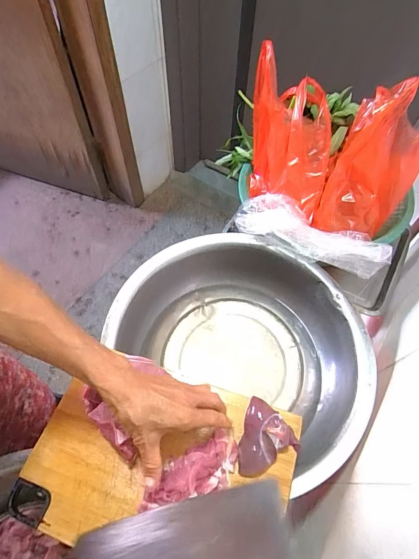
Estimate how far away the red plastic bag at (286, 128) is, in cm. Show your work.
Edge pixels: (267, 40), (310, 223)
True size: about 36.4 cm
Apparent size = sqrt((310 - 267)^2 + (223 - 40)^2) = 188 px
Focal length: about 330 px
Distance = focal length * true size / apparent size = 330 * 36.4 / 188 = 63.9 cm
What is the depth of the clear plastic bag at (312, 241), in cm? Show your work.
Edge pixels: (243, 204), (389, 264)
True size: about 29.6 cm
Apparent size = sqrt((389 - 243)^2 + (264 - 204)^2) = 158 px
Distance = focal length * true size / apparent size = 330 * 29.6 / 158 = 61.8 cm
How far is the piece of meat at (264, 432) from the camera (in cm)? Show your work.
Edge pixels: (255, 396), (255, 477)
True size: about 10.5 cm
Apparent size = 477 - 396 = 81 px
Distance = focal length * true size / apparent size = 330 * 10.5 / 81 = 42.8 cm
